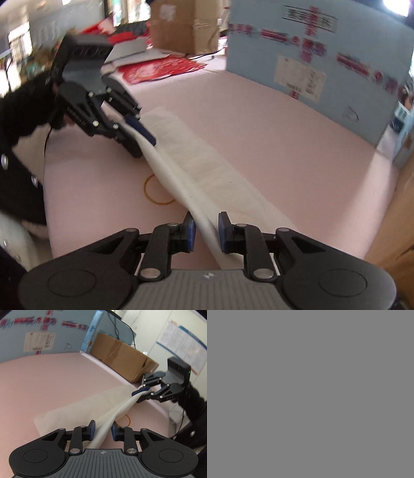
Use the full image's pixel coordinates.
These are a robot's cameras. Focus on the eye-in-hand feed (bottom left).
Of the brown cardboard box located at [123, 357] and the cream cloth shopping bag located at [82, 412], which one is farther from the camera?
I think the brown cardboard box.
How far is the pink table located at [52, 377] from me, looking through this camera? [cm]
It's roughly 23.0 cm from the lens.
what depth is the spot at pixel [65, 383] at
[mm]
Around 235 mm.
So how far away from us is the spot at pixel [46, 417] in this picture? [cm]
14.2 cm from the camera.
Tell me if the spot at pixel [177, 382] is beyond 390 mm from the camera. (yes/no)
no
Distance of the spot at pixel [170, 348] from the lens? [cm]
Roughly 148.8 cm.
